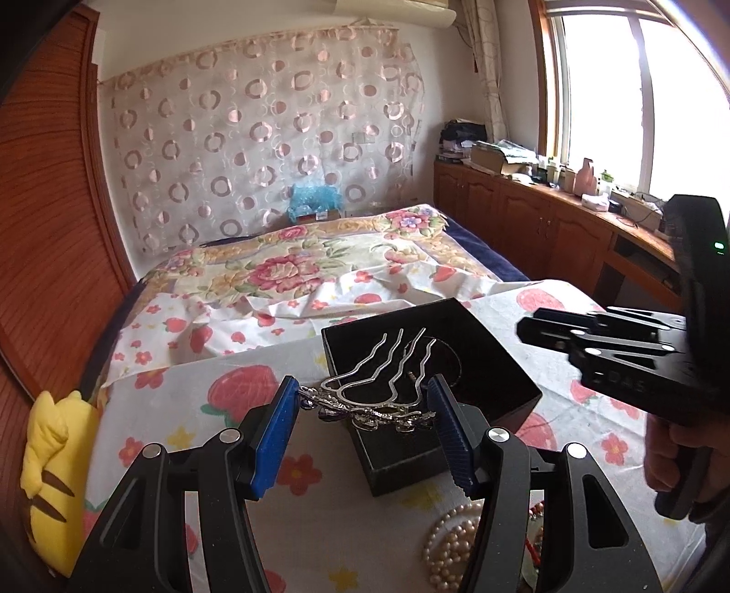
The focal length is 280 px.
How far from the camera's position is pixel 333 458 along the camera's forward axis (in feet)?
0.63

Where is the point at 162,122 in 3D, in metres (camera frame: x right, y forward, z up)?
(-1.337, 1.171, 1.244)

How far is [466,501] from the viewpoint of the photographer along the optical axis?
0.510ft

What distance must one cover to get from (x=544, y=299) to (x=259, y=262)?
3.380 ft

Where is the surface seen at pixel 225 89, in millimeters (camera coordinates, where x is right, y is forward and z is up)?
(-901, 1223, 1433)

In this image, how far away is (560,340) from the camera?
14.0cm

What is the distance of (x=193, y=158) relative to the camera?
1417 millimetres

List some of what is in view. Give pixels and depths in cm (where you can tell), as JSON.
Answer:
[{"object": "black box", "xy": [497, 379], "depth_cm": 20.3}, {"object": "yellow plush toy", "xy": [50, 475]}, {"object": "silver hair comb", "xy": [371, 413]}, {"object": "pearl strand", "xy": [450, 548]}]

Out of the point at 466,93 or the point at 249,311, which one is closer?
the point at 249,311

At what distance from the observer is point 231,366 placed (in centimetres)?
27.0

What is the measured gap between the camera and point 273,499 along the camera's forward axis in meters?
0.16

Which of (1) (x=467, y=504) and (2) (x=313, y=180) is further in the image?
(2) (x=313, y=180)

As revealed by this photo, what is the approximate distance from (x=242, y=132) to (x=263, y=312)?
1.44 meters

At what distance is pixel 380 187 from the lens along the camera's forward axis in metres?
1.96

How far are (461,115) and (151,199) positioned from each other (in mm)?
2441

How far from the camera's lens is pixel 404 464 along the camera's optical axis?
13.6cm

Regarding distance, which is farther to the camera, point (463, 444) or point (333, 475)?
point (333, 475)

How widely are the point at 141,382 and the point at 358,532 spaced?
286 mm
